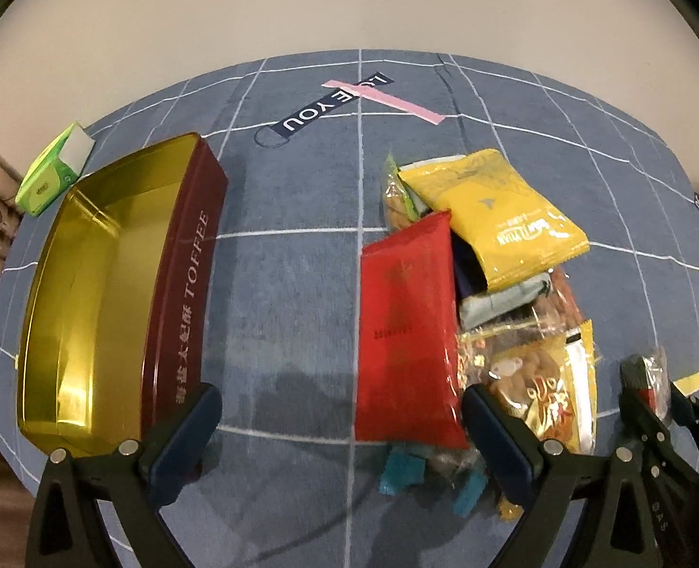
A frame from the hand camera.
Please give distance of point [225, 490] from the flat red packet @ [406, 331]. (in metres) The vector from point [225, 490] to the flat red packet @ [406, 331] has a length of 0.137 m.
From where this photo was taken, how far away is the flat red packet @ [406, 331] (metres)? From the lens, the flat red packet @ [406, 331] is about 0.128 m away.
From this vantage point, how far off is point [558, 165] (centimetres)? The z-distance from the camera to point [558, 165] is 20.1 cm.
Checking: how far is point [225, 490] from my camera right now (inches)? Point [225, 490] has a depth from the camera of 5.0 in.
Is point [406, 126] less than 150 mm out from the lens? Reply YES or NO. NO.
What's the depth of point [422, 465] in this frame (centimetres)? The z-distance from the camera to point [422, 465] is 11.1 cm.
